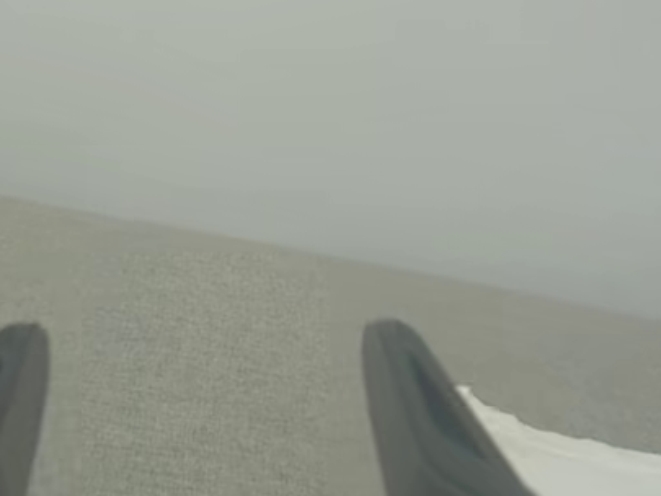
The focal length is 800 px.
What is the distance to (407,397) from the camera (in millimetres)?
91

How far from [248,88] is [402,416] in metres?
0.515

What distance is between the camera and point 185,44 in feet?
1.858

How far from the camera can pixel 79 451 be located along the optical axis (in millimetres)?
265

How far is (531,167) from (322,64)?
17.3cm

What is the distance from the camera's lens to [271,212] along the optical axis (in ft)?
2.051

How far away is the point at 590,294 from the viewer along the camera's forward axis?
2.187ft

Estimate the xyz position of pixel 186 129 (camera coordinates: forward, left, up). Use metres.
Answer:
(0.594, 0.107, 0.089)

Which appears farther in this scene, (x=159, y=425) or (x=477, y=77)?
(x=477, y=77)

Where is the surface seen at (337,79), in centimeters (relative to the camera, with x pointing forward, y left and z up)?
(58.1, -0.3, 12.0)

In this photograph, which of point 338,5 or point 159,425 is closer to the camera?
point 159,425

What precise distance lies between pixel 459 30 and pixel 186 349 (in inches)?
13.32

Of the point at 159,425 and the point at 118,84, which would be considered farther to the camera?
the point at 118,84

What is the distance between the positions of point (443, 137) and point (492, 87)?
0.048m

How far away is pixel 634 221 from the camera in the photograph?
64.0cm

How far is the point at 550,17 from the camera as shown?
569mm

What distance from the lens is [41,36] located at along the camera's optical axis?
0.560 meters

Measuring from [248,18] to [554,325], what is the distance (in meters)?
0.293

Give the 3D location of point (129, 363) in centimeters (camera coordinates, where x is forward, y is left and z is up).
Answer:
(31.6, 8.1, -4.6)

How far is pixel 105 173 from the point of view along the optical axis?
23.90 inches

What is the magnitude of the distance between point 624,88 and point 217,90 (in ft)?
0.937
